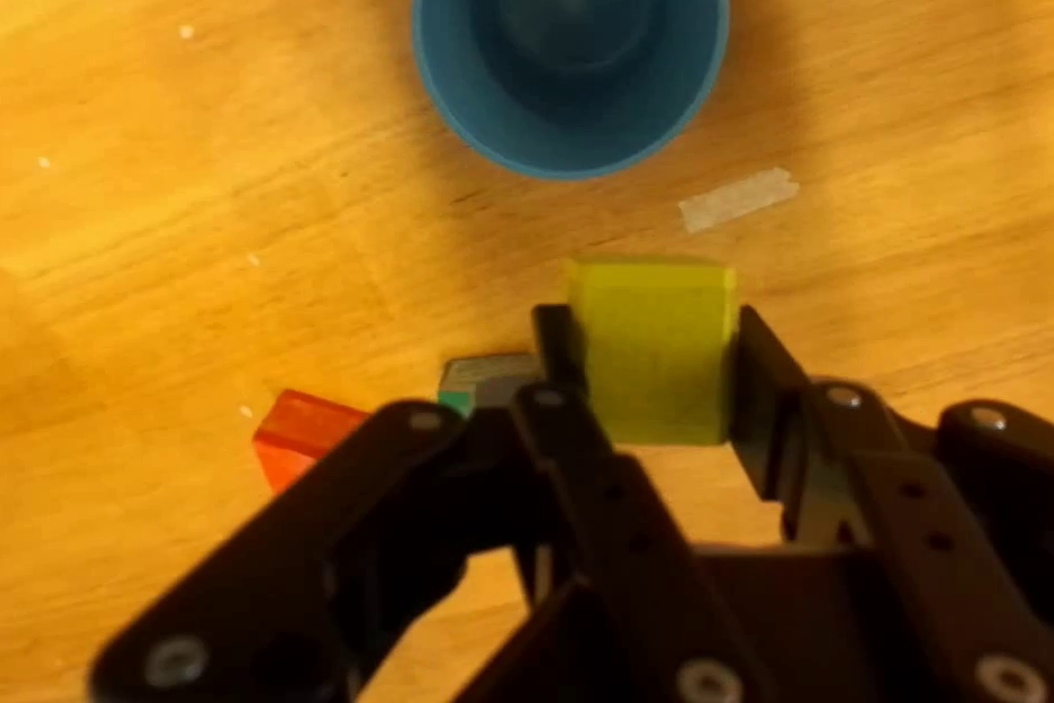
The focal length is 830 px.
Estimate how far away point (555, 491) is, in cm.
9.6
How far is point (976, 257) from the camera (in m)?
0.288
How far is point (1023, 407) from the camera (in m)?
0.307
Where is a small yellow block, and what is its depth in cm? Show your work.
Location: (652, 304)
Opposite edges: (652, 257), (652, 443)
Size in the image = 443 - 257 = 186 px
Real size ~ 3.4 cm
Distance = focal length * real size / size in the image = 830 * 3.4 / 186 = 15.2 cm
